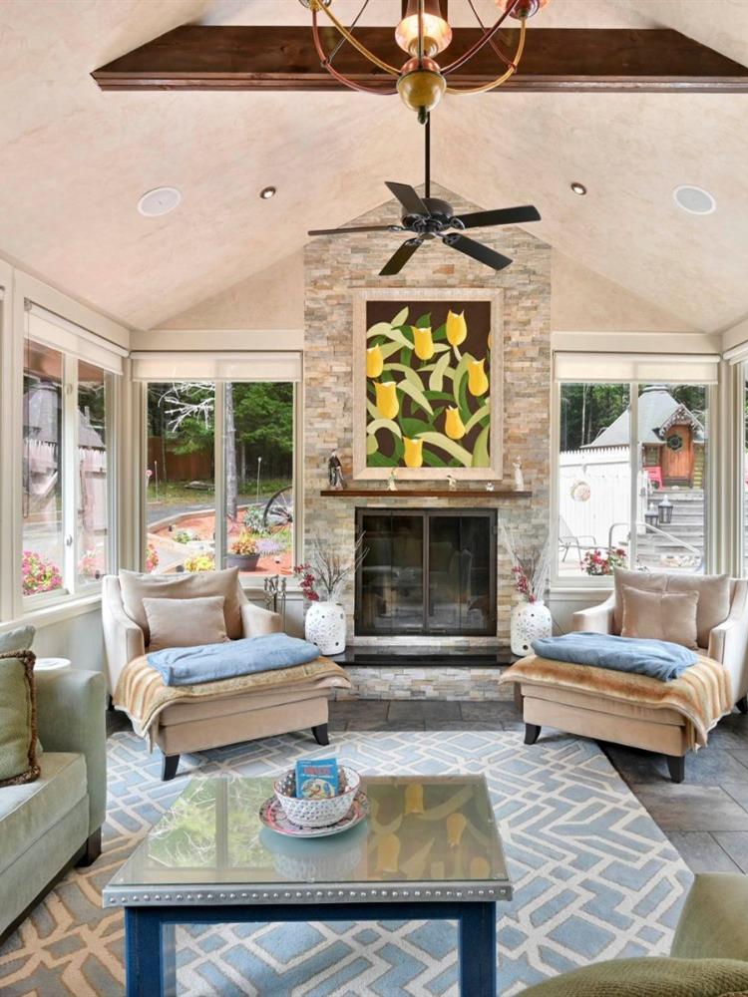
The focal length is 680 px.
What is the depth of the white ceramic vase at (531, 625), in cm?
475.4
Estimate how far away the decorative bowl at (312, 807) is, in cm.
194.4
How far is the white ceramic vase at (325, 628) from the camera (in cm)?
472.7
